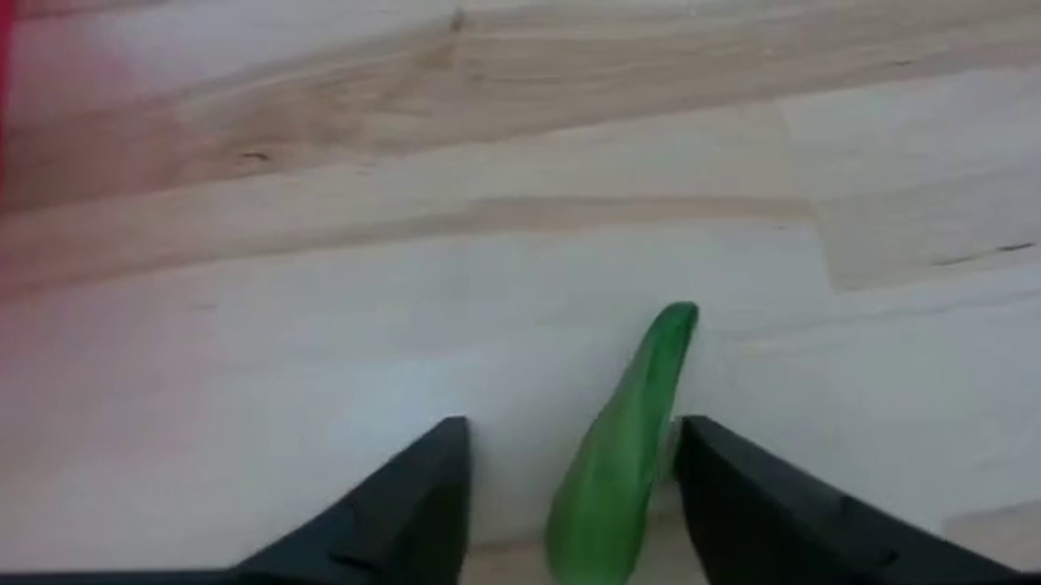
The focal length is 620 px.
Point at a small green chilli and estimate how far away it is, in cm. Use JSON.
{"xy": [622, 461], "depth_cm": 10.2}
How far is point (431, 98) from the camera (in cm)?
13.1
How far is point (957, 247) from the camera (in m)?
0.12
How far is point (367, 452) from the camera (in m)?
0.11
